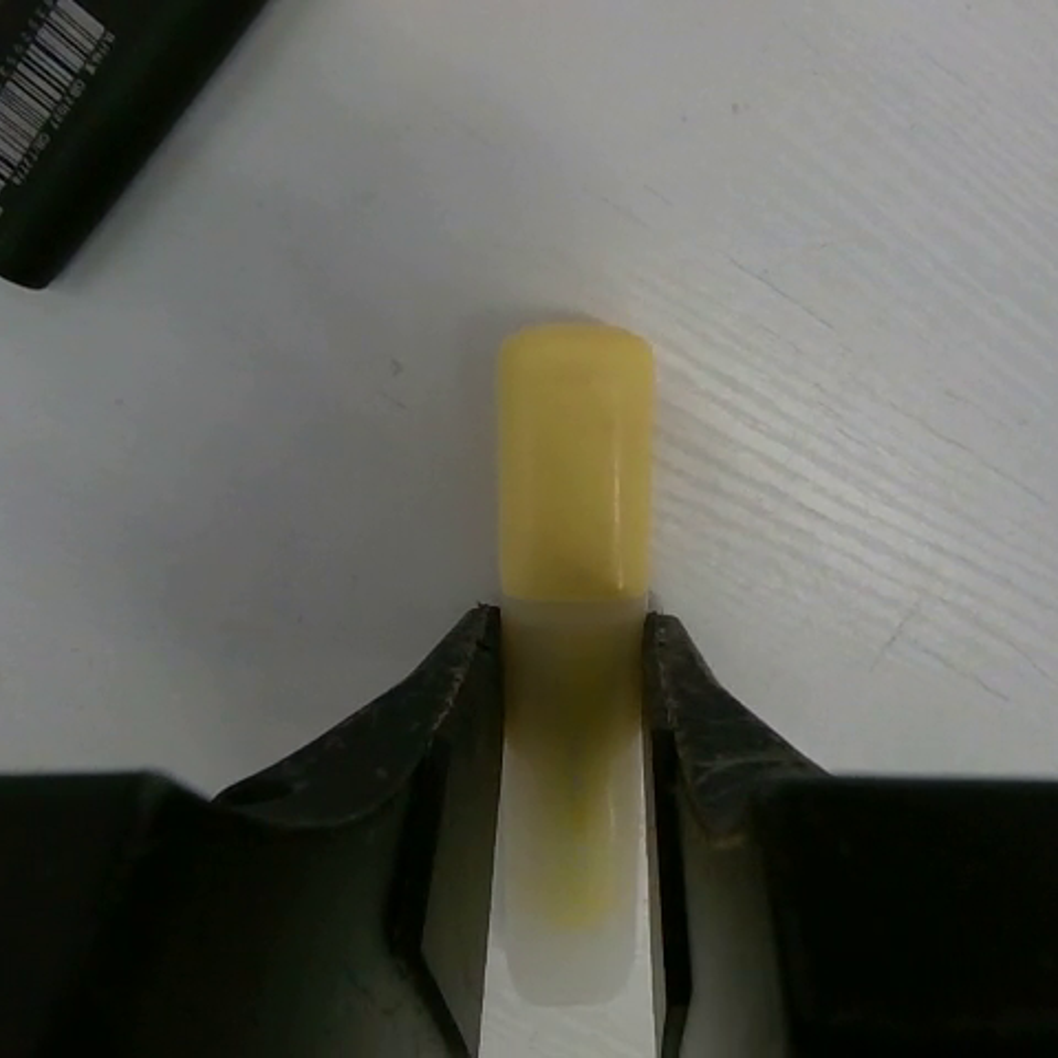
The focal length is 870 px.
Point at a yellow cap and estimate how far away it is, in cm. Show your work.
Pixel: (574, 380)
Edges: (576, 325), (576, 600)
Apparent span = 600 - 325 = 275 px
Physical span ≈ 4.2 cm
Depth = focal length · physical span / apparent span = 870 · 4.2 / 275 = 13.3 cm
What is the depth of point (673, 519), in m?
0.148
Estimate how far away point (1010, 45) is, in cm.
13.6
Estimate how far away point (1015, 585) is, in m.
0.156
